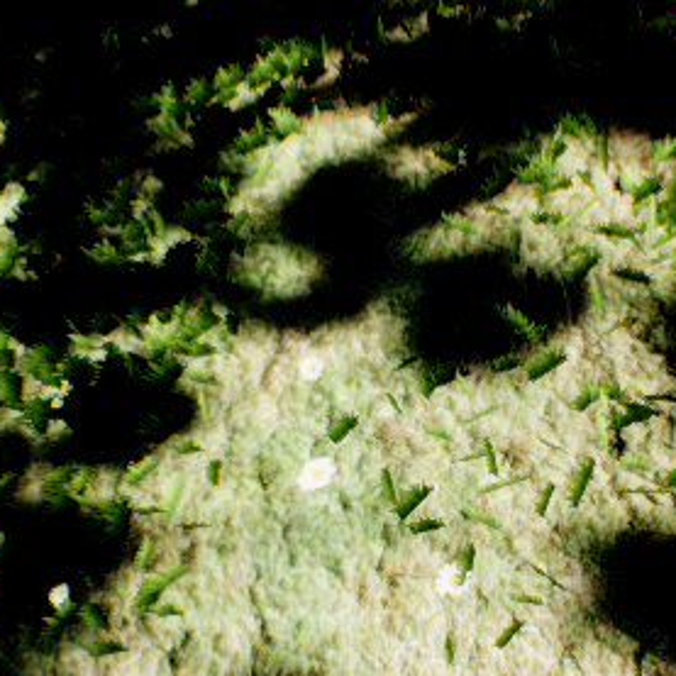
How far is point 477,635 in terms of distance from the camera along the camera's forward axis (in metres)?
1.53

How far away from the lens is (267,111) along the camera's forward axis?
266 centimetres

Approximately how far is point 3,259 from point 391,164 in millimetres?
1360

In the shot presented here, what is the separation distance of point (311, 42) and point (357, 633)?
1901mm

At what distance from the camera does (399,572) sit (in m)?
1.67

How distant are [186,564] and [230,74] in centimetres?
170

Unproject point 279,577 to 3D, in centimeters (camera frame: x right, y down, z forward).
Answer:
(-13, 56, 178)

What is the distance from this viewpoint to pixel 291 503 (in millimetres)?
1866

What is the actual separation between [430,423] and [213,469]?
586mm

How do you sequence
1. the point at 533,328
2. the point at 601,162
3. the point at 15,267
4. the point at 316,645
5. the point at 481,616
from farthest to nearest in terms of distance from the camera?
the point at 15,267
the point at 601,162
the point at 533,328
the point at 316,645
the point at 481,616

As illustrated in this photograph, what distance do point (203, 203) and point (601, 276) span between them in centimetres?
124

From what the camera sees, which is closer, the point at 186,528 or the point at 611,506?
the point at 611,506

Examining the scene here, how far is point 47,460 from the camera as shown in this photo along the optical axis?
221 cm

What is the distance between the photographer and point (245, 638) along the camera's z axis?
1732 millimetres

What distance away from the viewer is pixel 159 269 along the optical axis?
2.52 m

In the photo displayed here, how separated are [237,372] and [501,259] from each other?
0.76 m

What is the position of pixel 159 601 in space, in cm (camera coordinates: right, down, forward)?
(-42, 64, 187)

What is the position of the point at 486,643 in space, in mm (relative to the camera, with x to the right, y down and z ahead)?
(307, 628, 1510)

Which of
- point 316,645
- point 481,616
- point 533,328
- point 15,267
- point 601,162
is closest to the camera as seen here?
point 481,616

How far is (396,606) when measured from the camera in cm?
163

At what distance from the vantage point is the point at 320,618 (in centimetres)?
168

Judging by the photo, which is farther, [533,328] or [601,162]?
[601,162]

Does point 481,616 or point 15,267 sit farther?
point 15,267
